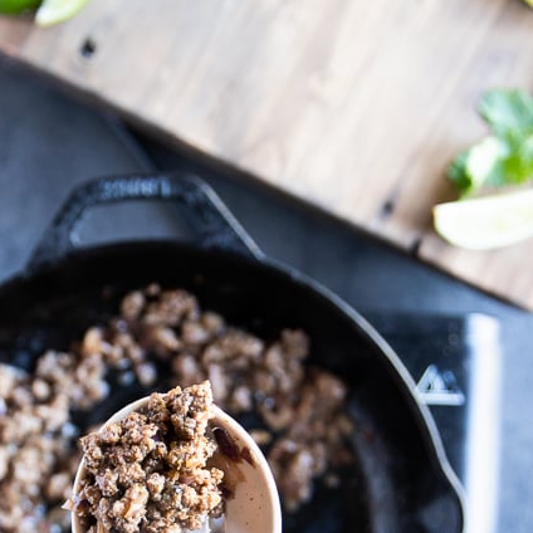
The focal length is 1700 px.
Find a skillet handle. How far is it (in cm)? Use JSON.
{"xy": [143, 189], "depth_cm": 75.0}
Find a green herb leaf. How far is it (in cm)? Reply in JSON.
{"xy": [499, 162], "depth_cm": 78.7}
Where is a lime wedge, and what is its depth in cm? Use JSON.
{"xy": [500, 216], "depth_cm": 78.5}
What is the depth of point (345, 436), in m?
0.80
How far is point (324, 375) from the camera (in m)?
0.79
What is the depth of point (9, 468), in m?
0.79
